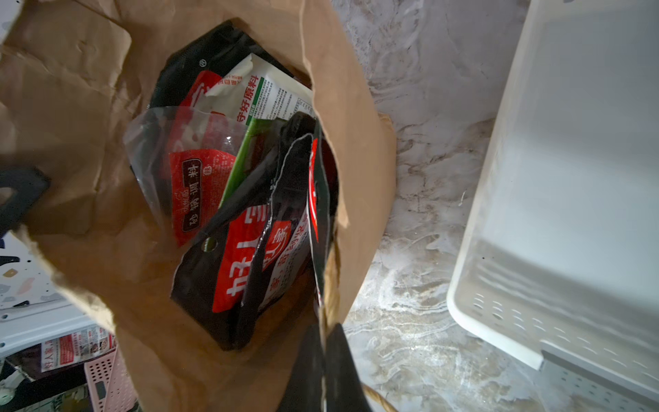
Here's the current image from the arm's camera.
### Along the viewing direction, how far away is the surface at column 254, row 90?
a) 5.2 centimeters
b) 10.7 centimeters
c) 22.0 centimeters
c)

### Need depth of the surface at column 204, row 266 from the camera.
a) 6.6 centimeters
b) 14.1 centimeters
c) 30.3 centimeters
b)

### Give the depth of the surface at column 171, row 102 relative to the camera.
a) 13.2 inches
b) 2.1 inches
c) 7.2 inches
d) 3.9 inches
c)

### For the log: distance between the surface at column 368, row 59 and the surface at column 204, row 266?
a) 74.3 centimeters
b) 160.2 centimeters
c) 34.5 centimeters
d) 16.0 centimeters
c)

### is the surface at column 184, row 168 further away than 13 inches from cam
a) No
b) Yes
a)

